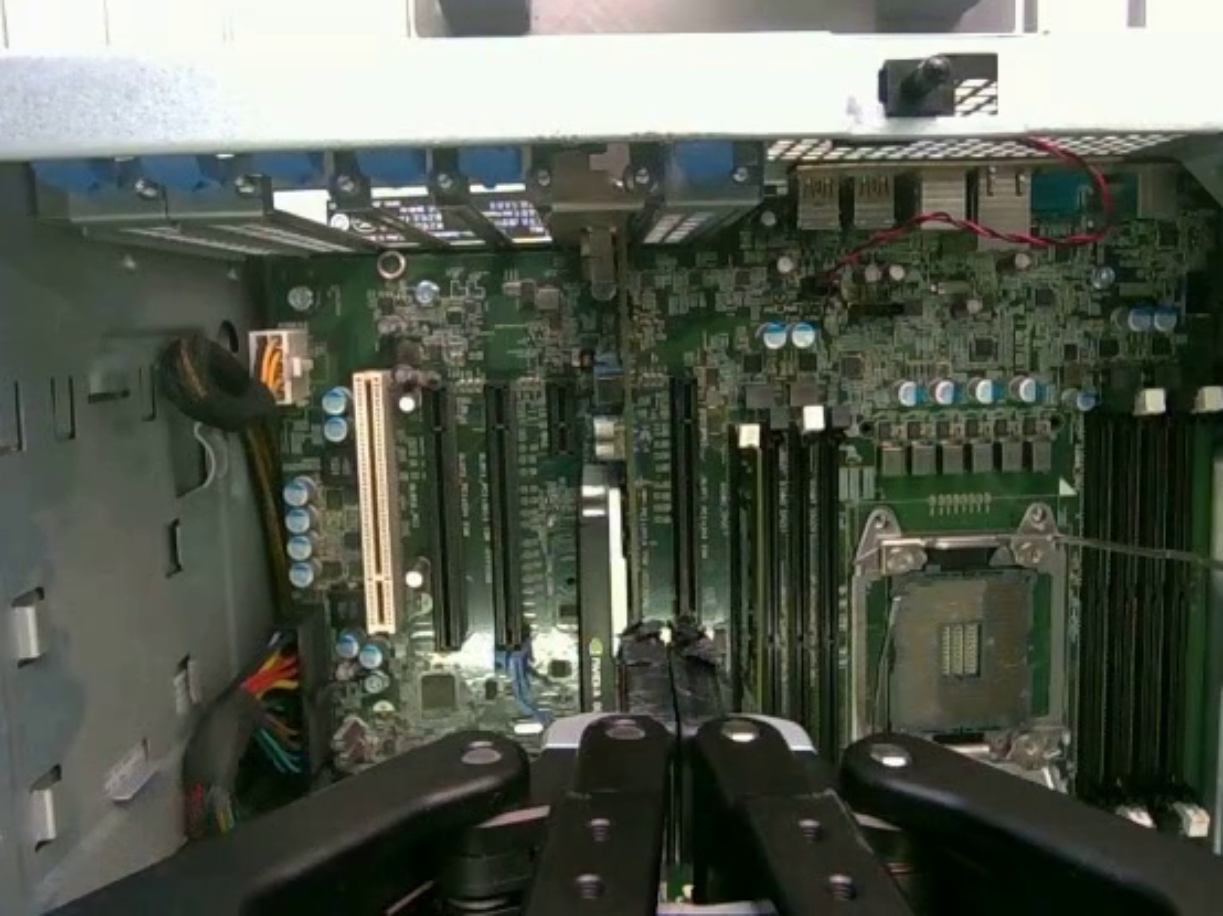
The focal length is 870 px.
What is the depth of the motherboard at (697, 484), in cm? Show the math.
True size ≈ 31.2 cm
Edges: (285, 484), (1199, 484)
Size in the image = 1199 − 285 = 914 px
Distance from the camera = focal length × true size ÷ size in the image = 870 × 31.2 ÷ 914 = 29.7 cm
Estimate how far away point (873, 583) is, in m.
0.300
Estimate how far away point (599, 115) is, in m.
0.138
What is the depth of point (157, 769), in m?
0.220
